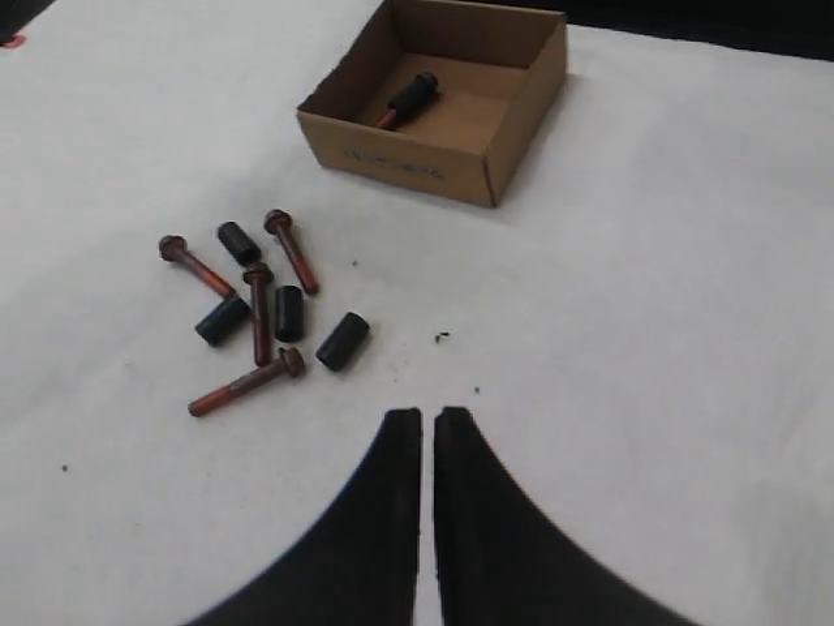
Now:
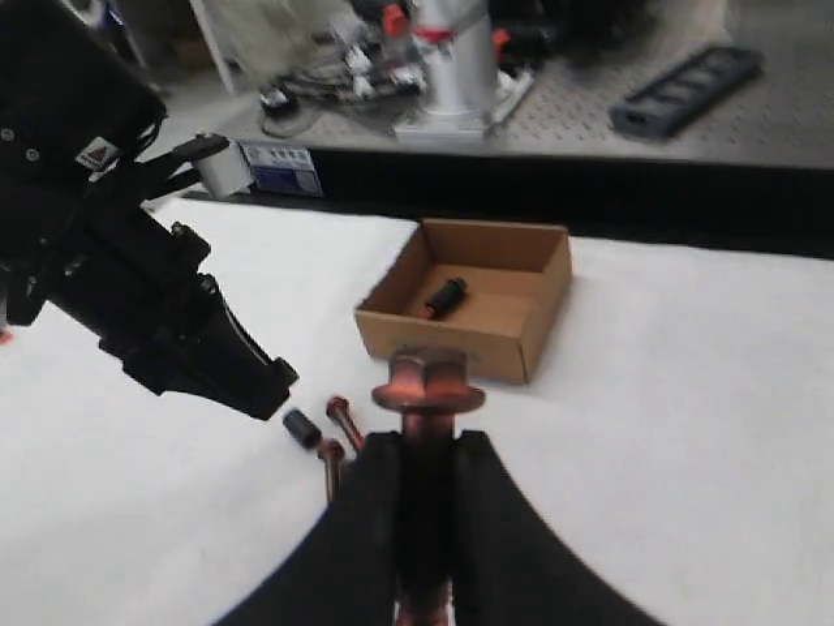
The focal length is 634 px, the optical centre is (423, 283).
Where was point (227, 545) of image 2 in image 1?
[150, 367]
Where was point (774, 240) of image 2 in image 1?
[820, 41]
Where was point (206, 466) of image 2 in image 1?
[132, 279]
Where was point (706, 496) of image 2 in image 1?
[674, 349]
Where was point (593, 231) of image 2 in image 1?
[602, 18]
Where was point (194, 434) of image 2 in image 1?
[121, 244]
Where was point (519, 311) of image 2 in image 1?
[497, 118]
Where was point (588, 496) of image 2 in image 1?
[541, 340]
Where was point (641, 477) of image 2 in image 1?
[604, 324]
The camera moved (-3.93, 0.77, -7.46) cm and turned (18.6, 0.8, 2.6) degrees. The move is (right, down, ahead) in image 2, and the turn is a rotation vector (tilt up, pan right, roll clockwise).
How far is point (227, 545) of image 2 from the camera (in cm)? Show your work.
Match in image 1: (150, 367)
Lens distortion: small
Without the rotation = (150, 367) rotated by (-18.6, -0.8, -2.6) degrees = (119, 610)
Disparity in x = 119 − 227 = -108 px
Pixels from centre = 119 − 423 = -304 px
Depth = (focal length × move right − pixels from centre × move ahead) ÷ disparity = (634 × (-3.93) − (-304) × (-7.46)) ÷ (-108) = (-2491.62 − 2267.84) ÷ (-108) = -4759.46 ÷ (-108) = 44.1 cm
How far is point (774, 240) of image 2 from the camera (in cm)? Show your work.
Match in image 1: (820, 41)
Lens distortion: small
Without the rotation = (820, 41) rotated by (-18.6, -0.8, -2.6) degrees = (775, 243)
Disparity in y = 243 − 240 = 3 px, too small to triangulate
Depth ≈ 57.7 cm
